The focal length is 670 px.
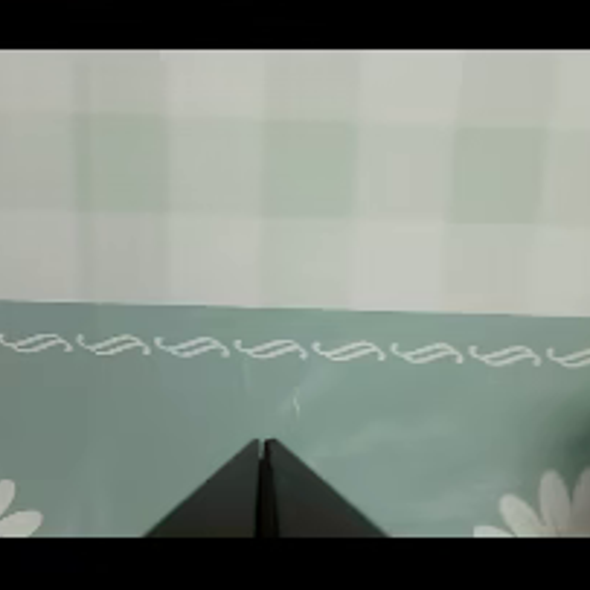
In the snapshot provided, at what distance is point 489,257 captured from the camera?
31.0 centimetres

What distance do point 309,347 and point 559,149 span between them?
139 millimetres

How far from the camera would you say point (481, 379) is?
1.054ft

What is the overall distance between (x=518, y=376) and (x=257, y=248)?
0.138 metres

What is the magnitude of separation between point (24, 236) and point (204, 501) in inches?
7.77

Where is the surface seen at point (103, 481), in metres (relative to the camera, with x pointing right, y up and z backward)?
(-0.095, -0.092, -0.321)

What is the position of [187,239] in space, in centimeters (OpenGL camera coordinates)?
(-4.9, 2.5, -30.2)

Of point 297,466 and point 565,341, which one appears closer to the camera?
point 297,466

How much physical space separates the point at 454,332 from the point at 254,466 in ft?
0.564

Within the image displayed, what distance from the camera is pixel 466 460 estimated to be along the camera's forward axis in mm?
326

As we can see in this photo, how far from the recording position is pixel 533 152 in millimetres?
301

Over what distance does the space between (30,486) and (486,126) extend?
272 millimetres

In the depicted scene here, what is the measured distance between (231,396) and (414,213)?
12.0 centimetres

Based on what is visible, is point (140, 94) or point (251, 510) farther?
point (140, 94)

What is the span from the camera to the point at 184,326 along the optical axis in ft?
1.013

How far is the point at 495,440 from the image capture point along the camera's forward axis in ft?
1.067

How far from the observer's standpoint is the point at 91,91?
286 millimetres

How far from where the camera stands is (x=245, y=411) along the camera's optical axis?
1.042 feet

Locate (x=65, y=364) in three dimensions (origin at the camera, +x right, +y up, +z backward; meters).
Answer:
(-0.109, -0.033, -0.308)

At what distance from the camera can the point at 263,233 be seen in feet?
0.994

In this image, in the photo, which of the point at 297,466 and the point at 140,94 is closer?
the point at 297,466
